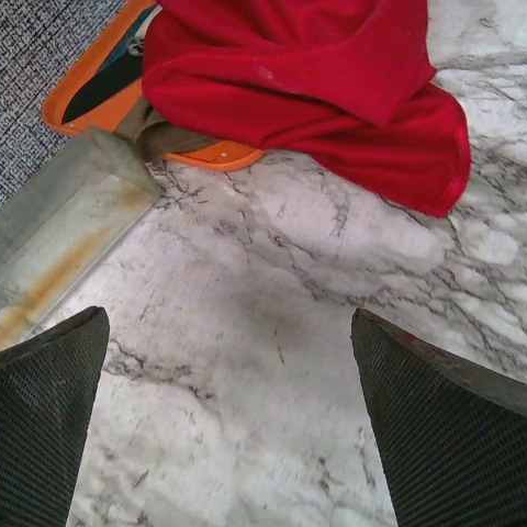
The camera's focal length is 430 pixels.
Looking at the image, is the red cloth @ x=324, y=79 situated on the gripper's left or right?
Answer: Hmm, right.
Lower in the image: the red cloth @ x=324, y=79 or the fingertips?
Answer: In the image, the fingertips appear lower than the red cloth @ x=324, y=79.
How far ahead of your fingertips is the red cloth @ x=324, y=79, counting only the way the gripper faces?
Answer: I'd say 13.5 centimetres.
